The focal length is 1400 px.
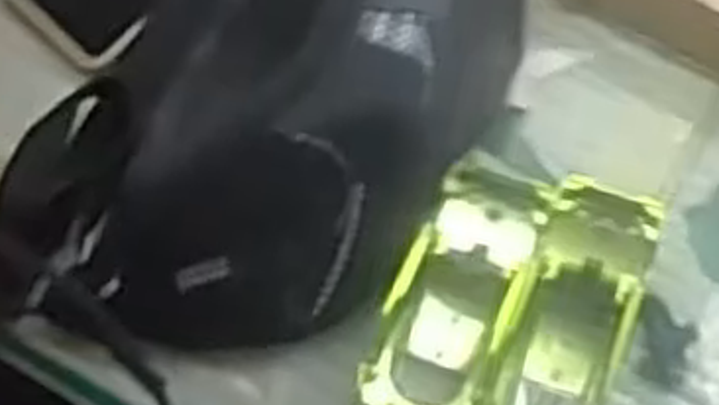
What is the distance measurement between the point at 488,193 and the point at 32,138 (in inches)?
8.74

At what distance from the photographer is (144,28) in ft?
2.335

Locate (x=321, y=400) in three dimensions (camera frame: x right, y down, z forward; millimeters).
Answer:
(-18, 94, 671)

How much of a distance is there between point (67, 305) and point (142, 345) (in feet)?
0.127

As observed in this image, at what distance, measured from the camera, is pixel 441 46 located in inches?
26.12

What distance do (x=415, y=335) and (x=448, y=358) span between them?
0.019m

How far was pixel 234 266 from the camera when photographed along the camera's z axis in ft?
2.191

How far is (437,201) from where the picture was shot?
26.32 inches

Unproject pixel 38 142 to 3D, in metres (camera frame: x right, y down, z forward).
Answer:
(-0.155, -0.029, 0.689)

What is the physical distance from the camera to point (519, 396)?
64.3cm

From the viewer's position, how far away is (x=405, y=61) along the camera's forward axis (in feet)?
2.159

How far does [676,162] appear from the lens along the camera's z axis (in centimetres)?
68.0

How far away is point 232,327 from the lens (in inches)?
26.43

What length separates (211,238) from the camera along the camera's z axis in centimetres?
66.5

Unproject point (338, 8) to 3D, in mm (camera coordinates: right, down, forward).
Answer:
(-9, -89, 649)

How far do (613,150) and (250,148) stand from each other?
0.579 ft

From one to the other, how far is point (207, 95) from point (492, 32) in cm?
13.9

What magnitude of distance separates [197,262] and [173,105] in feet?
0.255
